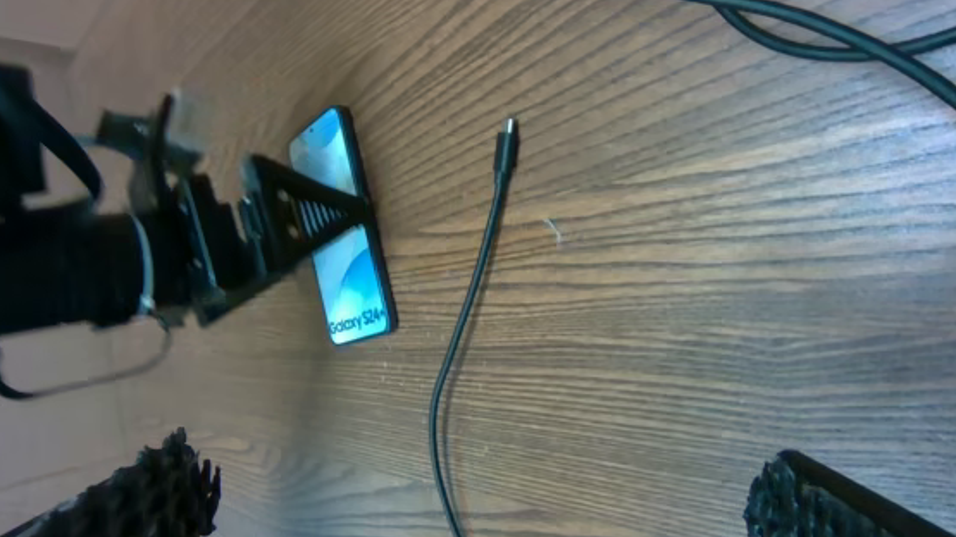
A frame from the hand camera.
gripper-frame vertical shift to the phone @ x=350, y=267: Down by 3 inches.
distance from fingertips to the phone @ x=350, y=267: 12 inches.
